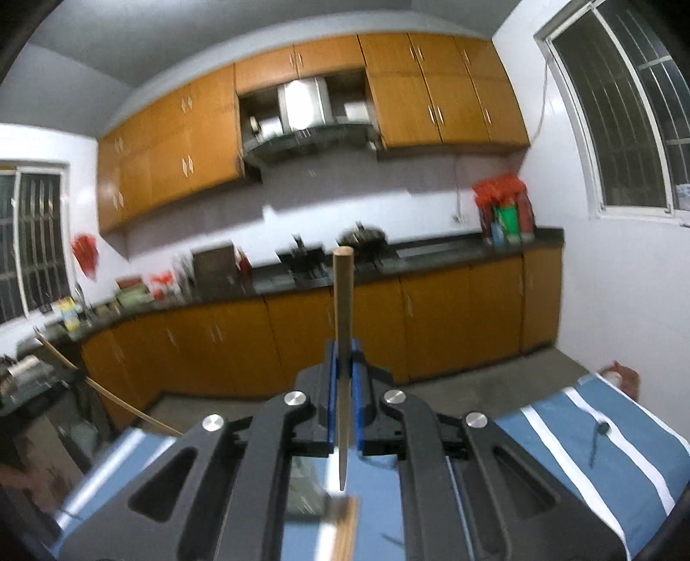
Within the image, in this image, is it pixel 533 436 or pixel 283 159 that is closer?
pixel 533 436

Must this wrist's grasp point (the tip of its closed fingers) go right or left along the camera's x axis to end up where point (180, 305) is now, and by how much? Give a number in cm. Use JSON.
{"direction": "left", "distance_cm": 105.9}

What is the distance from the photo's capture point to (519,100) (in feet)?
4.16

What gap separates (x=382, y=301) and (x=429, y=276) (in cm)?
29.3

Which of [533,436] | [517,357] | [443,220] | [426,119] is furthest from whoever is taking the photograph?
[443,220]

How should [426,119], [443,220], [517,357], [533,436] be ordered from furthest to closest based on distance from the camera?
1. [443,220]
2. [517,357]
3. [426,119]
4. [533,436]

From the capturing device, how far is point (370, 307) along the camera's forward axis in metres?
1.43

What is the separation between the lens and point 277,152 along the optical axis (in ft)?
5.11

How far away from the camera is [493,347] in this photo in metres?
1.47

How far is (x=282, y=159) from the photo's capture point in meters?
1.72

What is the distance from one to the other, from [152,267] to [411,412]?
8.832 feet

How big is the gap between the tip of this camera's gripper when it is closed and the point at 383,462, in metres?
0.39

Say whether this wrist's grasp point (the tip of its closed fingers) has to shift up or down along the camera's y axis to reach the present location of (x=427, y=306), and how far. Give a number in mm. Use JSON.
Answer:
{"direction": "down", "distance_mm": 105}

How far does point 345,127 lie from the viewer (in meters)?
1.37

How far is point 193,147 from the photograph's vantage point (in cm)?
147.1

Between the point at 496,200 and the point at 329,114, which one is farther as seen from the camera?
the point at 496,200

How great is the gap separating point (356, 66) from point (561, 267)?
1.92 metres

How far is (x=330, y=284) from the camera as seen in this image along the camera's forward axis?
140.5cm

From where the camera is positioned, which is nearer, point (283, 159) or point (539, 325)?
point (539, 325)

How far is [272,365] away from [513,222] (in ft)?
6.32

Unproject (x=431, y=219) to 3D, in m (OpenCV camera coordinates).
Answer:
(0.666, -0.466, 1.874)

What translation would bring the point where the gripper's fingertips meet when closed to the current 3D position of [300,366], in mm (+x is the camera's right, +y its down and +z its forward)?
(-256, 475, 1398)

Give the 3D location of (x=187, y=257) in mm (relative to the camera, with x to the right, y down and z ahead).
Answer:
(-1296, -198, 1936)

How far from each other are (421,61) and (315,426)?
205.0 centimetres

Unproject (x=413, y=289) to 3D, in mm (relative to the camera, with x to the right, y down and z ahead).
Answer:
(384, 47, 1406)

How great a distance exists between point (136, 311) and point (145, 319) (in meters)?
0.12

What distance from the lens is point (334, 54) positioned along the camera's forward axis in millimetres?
1313
